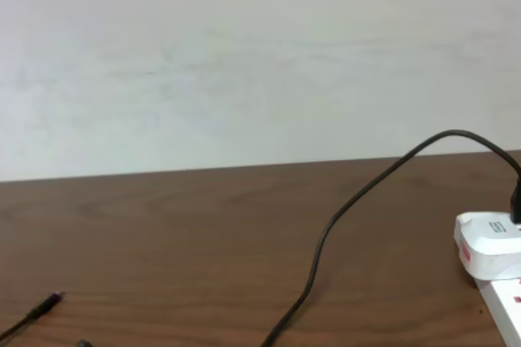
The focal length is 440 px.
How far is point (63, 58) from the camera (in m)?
0.549
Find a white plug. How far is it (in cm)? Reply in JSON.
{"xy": [508, 250], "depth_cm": 31.7}
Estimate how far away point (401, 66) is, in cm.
53.3
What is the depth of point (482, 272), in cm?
32.9
